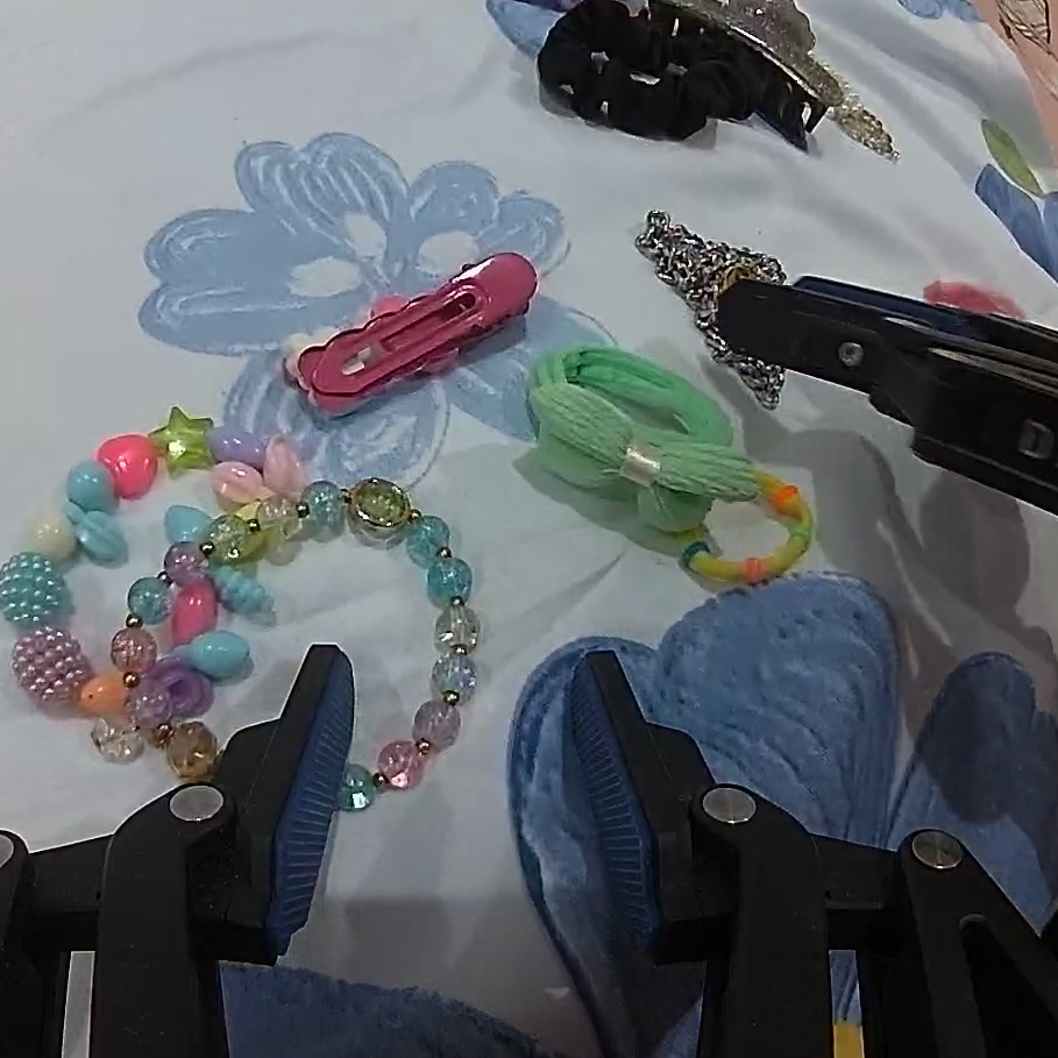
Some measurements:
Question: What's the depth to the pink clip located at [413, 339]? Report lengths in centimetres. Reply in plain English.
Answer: The camera is separated from the pink clip located at [413, 339] by 15.1 centimetres.

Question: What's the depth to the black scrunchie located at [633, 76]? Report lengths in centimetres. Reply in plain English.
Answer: The camera is separated from the black scrunchie located at [633, 76] by 21.0 centimetres.

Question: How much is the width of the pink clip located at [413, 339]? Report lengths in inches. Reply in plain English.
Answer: In reality, the pink clip located at [413, 339] is 0.6 inches wide.

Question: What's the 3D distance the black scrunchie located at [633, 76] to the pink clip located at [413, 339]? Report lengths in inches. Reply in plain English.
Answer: Straight-line distance, the black scrunchie located at [633, 76] to the pink clip located at [413, 339]: 5.6 inches.

